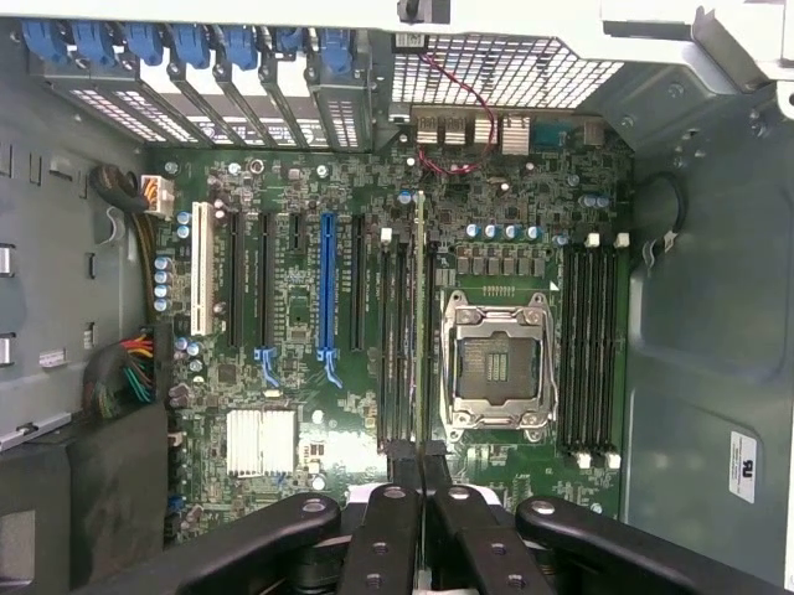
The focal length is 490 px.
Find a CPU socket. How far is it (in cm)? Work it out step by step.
Location: (498, 358)
Edge pixels: (498, 306), (498, 428)
Apparent size = 428 − 306 = 122 px
Real size ≈ 8.3 cm
Distance = focal length × real size ÷ apparent size = 490 × 8.3 ÷ 122 = 33.3 cm
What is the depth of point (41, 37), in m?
0.20
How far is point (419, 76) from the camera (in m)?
0.25
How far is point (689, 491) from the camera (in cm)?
26.8
